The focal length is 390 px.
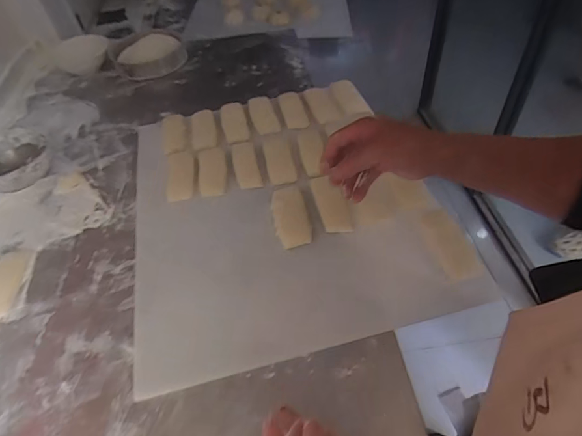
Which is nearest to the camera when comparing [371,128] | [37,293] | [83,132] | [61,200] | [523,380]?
[523,380]

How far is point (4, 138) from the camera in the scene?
79.3 centimetres

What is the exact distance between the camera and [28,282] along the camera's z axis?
2.008 ft

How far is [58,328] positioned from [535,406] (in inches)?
22.64

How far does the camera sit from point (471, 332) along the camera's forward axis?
505 millimetres

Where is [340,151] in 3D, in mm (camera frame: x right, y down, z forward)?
(61, -81, 476)

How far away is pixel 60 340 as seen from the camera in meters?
0.540

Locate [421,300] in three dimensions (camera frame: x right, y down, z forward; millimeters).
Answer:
(184, 116, 550)

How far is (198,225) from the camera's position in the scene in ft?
2.148

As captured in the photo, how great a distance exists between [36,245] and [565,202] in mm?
767

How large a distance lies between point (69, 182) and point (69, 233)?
0.433ft

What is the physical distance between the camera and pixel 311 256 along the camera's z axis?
0.596 meters

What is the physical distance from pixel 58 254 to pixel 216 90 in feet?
1.771

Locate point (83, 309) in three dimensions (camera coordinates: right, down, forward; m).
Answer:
(-0.305, 0.134, 0.573)

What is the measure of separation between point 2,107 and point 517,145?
3.527ft

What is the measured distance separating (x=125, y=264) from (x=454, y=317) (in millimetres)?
494

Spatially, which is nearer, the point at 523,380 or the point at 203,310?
the point at 523,380

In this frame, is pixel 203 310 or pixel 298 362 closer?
pixel 298 362

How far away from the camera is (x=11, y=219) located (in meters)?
0.712

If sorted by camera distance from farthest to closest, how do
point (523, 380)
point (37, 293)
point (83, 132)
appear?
point (83, 132) → point (37, 293) → point (523, 380)

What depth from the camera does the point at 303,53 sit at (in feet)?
4.256

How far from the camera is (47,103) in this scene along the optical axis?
3.086ft

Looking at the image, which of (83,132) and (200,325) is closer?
(200,325)
